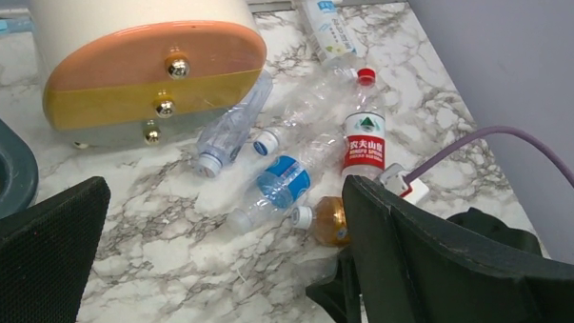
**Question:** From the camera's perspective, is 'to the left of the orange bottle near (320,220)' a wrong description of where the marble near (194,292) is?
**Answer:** No

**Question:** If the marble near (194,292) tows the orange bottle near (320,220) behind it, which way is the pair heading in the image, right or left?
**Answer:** Left

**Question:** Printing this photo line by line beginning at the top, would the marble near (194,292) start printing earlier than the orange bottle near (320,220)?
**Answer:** No

